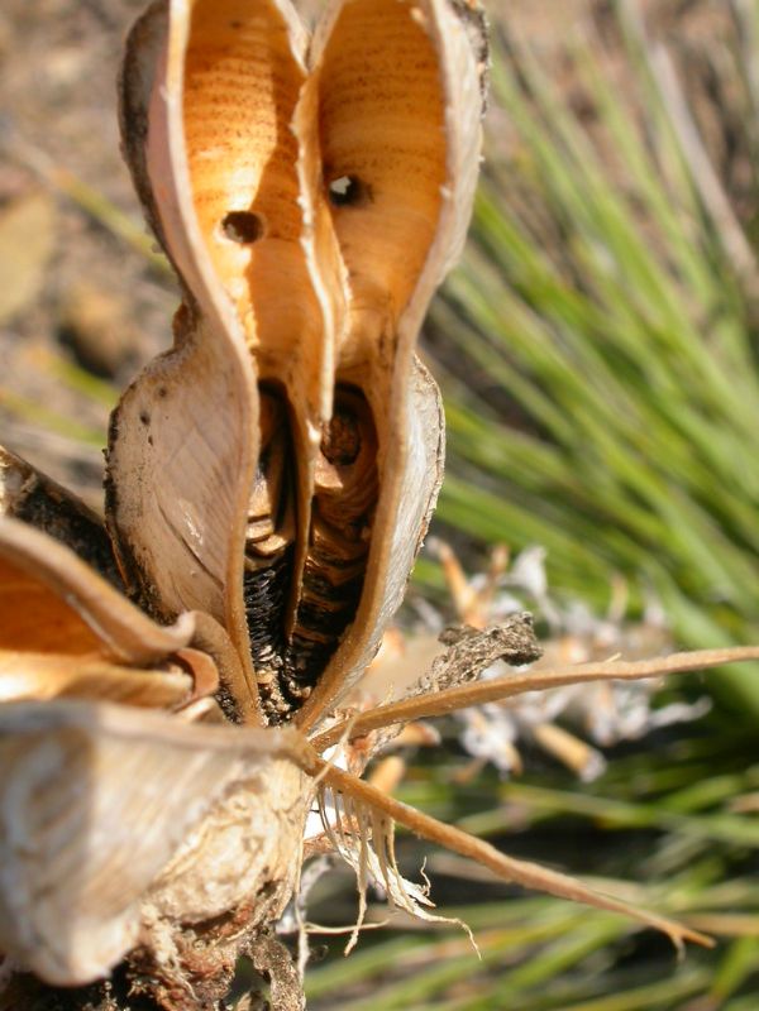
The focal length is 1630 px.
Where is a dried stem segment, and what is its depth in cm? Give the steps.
Location: (501, 862)
Edge pixels: (327, 779), (710, 945)
Size in pixels = √((710 − 327)² + (945 − 779)²) = 417 px
Physical size ≈ 2.5 cm
Distance = focal length × physical size ÷ size in pixels = 1630 × 2.5 ÷ 417 = 9.8 cm
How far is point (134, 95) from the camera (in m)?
0.092
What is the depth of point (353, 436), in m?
0.103
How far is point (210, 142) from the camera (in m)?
0.095
